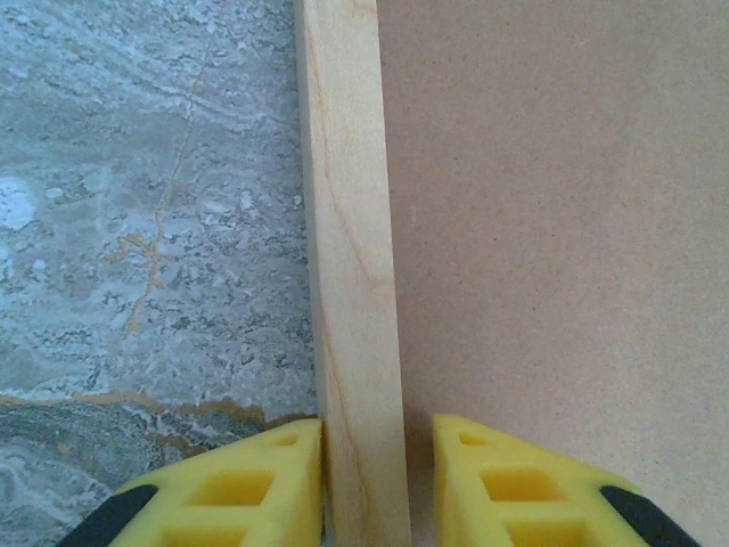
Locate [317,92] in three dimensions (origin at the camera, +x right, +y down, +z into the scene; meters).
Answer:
(-0.010, -0.035, 0.086)

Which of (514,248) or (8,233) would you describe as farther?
(514,248)

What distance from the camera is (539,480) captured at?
0.069 m

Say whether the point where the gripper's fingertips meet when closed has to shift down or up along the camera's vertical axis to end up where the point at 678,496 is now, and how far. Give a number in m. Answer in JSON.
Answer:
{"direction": "down", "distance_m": 0.025}

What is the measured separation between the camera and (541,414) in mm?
111

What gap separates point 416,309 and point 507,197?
36 millimetres

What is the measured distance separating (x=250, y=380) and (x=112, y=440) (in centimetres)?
2.9

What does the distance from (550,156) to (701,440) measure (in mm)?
88

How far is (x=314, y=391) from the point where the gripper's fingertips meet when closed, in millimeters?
17

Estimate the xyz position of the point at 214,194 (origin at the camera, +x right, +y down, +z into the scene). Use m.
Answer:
(-0.033, -0.017, 0.094)

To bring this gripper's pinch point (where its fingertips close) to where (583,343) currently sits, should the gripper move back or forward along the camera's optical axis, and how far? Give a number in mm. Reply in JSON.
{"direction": "forward", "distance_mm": 20}

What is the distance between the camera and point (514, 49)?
0.111 meters

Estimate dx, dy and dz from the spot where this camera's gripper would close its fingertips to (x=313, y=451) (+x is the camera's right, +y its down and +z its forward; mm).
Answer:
(-11, -5, -17)

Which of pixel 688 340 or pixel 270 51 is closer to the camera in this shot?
pixel 270 51

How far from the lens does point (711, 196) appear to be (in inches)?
4.80

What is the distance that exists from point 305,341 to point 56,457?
0.172 feet

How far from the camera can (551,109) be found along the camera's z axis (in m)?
0.113

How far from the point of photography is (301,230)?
0.099m

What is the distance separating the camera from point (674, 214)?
0.394 ft

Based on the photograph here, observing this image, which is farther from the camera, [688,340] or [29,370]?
[688,340]

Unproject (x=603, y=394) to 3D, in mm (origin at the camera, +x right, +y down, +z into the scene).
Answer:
(60, 31, 114)

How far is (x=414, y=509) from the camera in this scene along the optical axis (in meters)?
0.104

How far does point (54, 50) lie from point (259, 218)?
0.167 ft

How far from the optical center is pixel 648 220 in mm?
118
